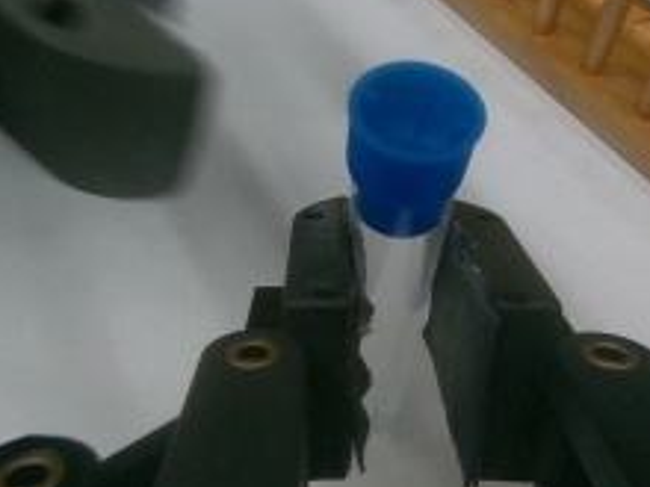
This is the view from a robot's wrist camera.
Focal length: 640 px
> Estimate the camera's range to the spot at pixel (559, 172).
25.4 centimetres.
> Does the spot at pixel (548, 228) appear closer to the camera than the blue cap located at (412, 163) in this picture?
No.
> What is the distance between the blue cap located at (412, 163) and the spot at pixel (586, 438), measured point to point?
3.1 centimetres.
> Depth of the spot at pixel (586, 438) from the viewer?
6.2 centimetres.
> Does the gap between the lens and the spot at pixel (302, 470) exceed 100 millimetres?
No.
